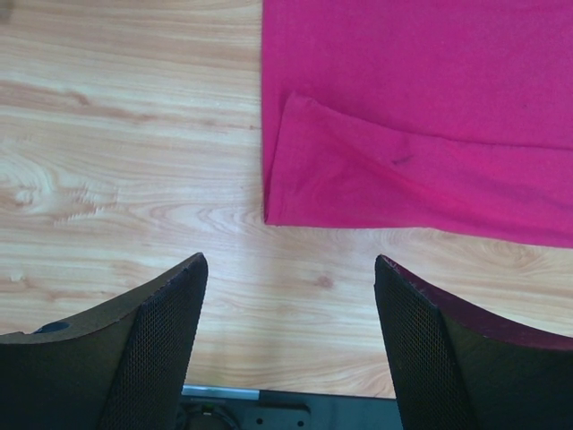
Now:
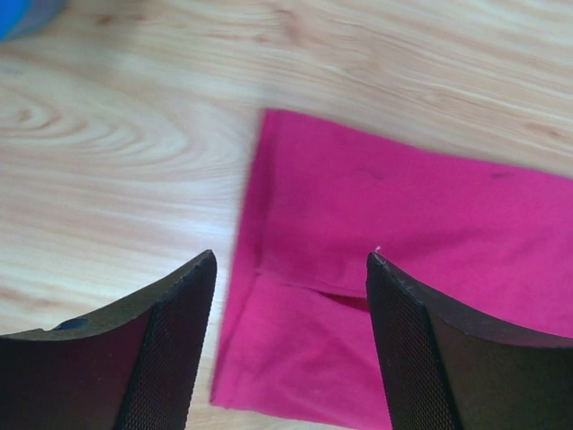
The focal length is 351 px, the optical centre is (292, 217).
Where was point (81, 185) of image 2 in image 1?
[165, 19]
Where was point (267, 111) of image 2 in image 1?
out of view
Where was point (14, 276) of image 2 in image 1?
[121, 98]
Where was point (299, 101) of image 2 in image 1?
out of view
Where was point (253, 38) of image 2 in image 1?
out of view
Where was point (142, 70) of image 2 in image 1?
out of view
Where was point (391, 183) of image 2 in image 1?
out of view
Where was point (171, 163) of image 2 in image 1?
out of view
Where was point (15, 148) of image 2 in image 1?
out of view
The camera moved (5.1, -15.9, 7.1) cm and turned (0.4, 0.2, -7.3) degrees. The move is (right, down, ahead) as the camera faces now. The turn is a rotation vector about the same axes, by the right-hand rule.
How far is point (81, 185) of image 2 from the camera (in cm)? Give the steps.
In image 1: (165, 19)
Lens distortion: small
With the camera's turn undone = (165, 19) rotated by (-0.4, -0.2, 7.3) degrees = (190, 7)
Shift in y = 7 − 185 = -178 px
Pixels from centre = 7 − 217 = -210 px
Depth = (focal length × move down − pixels from centre × move ahead) / shift = (351 × (-15.9) − (-210) × 7.1) / (-178) = (-5580.9 − (-1491)) / (-178) = -4089.9 / (-178) = 23.0 cm
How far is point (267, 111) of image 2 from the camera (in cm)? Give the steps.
In image 1: out of view, so can't triangulate
Depth by eye ≈ 22.5 cm
